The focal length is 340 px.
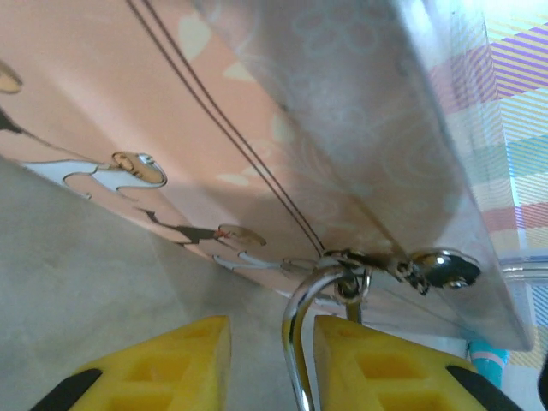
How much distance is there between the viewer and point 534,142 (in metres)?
0.480

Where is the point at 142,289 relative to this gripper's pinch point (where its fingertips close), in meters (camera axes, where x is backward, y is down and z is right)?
(-0.005, -0.011, -0.038)

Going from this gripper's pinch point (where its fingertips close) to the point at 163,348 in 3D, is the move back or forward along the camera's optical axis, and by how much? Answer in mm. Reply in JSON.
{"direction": "back", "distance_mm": 21}

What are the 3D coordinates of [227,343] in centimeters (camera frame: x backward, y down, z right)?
(-8.6, 3.5, -1.1)

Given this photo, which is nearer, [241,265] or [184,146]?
[184,146]

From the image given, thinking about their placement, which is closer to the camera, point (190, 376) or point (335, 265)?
point (190, 376)

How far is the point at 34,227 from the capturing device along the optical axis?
0.257ft

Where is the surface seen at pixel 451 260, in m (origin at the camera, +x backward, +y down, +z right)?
(-0.075, 0.012, 0.041)

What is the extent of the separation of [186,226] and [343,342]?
5.2 centimetres

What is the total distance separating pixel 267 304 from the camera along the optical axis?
0.141 m

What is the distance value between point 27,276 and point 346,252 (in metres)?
0.075

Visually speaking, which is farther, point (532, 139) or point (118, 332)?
point (532, 139)

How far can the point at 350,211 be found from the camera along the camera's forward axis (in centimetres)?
6.8

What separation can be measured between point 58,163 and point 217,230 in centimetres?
4.1

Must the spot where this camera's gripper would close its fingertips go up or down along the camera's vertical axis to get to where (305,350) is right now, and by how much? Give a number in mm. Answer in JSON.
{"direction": "down", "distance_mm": 33}

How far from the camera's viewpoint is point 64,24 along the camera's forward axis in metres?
0.042

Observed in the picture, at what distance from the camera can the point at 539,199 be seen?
57.8cm

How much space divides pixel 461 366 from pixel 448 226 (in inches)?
1.05

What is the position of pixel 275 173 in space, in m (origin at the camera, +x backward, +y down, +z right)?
(-0.062, -0.006, 0.001)

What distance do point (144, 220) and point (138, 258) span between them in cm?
1.1

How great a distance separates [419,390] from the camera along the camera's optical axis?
5.7cm

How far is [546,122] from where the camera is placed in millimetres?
448

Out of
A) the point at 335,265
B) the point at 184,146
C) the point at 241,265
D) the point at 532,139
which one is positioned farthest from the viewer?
the point at 532,139

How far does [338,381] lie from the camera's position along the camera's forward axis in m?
0.064

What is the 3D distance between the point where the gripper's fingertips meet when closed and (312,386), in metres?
0.086

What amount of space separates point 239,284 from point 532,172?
592 millimetres

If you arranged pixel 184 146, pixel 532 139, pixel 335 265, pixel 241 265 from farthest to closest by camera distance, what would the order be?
pixel 532 139, pixel 241 265, pixel 335 265, pixel 184 146
